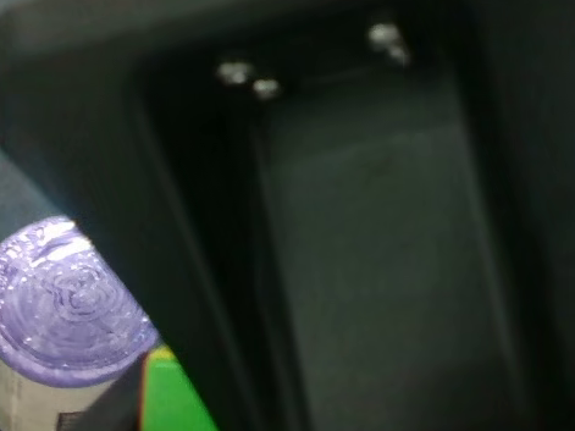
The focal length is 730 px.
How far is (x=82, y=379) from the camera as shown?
0.254 metres

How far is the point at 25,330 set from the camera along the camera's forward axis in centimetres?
25.1

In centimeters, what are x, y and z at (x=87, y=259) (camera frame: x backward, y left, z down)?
(-26.8, 7.1, 1.6)

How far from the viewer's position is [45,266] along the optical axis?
26.2 centimetres

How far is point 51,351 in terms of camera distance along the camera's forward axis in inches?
9.91

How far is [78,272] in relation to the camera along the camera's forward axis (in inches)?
10.40

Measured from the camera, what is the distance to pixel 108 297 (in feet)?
0.866

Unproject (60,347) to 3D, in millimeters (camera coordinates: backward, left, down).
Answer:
(-253, 76, 44)

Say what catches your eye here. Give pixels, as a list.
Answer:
- cube [180, 430]

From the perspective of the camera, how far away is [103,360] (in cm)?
25.6

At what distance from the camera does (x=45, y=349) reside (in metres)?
0.251
